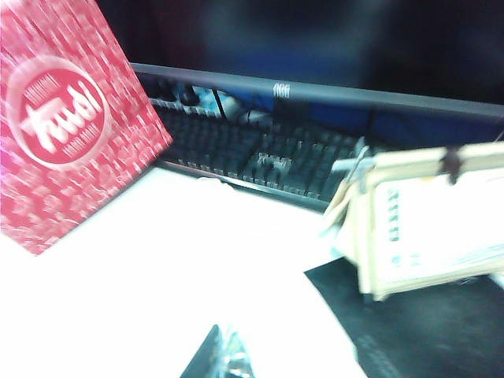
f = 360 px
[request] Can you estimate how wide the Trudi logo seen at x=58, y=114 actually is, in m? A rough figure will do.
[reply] roughly 0.11 meters
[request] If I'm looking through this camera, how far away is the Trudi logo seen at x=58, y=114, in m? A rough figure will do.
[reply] roughly 0.40 meters
